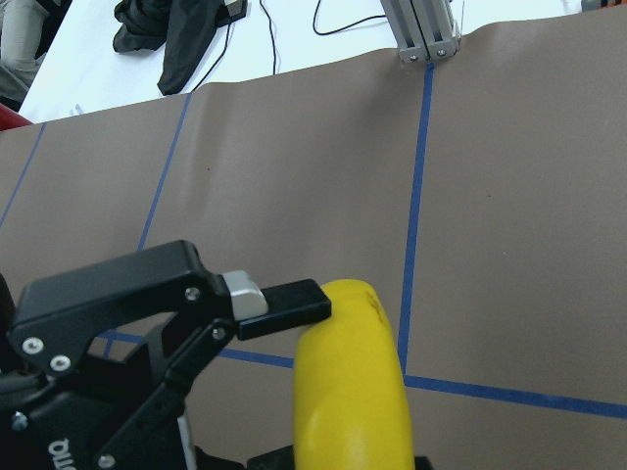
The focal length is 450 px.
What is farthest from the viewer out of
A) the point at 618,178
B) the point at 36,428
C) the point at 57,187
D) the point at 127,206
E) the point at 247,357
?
the point at 57,187

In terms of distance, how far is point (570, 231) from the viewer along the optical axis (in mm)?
401

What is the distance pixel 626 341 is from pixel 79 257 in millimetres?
707

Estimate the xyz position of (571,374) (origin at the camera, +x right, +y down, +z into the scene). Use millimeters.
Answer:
(206, 113, 359)

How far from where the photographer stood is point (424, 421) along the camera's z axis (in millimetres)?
395

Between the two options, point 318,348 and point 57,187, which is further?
point 57,187

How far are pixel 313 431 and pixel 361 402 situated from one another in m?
0.02

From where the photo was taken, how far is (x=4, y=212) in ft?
2.84

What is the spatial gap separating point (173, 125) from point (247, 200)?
0.23 m

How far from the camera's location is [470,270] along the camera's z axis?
427mm

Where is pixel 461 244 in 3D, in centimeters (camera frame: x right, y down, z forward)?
(14.4, 1.1, 44.1)

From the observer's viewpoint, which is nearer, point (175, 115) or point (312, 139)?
point (312, 139)

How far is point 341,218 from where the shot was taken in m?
0.52

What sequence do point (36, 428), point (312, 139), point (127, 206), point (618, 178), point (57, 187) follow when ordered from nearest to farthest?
point (36, 428), point (618, 178), point (312, 139), point (127, 206), point (57, 187)

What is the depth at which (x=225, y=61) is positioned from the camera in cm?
91.3

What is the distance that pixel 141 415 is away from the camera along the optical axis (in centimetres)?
16.7

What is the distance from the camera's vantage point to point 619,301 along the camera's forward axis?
0.36 meters

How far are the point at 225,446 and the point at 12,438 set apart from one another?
0.35 meters

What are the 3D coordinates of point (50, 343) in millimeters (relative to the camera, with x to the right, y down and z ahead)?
(-87, 36, 148)

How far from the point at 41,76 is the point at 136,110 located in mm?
677

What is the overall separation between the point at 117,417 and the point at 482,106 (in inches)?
18.09

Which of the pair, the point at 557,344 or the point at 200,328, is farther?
the point at 557,344

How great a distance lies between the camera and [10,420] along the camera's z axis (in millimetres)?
153
